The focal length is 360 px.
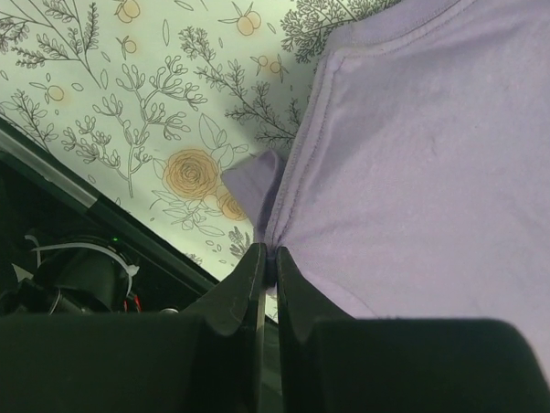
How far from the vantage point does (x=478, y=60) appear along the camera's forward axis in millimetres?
215

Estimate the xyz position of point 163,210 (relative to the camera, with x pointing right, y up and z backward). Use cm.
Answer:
(-8.3, -0.3, -26.6)

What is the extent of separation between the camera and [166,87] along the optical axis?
22.6 cm

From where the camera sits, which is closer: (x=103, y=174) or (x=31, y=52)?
(x=31, y=52)

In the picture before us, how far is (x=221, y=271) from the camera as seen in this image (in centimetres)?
30.1

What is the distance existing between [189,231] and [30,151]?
119 mm

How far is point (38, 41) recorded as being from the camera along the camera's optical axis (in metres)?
0.203

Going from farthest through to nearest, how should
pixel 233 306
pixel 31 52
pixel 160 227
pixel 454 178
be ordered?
pixel 160 227 → pixel 454 178 → pixel 31 52 → pixel 233 306

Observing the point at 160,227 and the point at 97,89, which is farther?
the point at 160,227

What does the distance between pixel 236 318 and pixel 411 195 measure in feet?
0.619

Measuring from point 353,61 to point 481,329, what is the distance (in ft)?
0.676

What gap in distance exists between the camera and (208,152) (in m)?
0.250

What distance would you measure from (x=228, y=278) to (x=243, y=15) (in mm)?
175

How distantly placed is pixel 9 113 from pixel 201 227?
0.144 meters

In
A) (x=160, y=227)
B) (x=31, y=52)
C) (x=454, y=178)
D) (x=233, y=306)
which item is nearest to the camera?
(x=233, y=306)

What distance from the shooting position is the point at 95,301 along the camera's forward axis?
0.727 feet

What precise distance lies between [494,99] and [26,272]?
354 mm

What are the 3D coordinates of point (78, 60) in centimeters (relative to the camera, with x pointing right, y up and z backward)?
(-11.7, 8.7, -21.1)

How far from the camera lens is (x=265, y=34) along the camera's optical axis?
0.220m

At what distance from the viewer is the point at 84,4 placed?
0.652ft

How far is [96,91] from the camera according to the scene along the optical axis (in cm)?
22.1

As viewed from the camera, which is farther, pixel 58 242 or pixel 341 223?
pixel 58 242

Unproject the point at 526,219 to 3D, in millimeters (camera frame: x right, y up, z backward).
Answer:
(189, -10, -267)
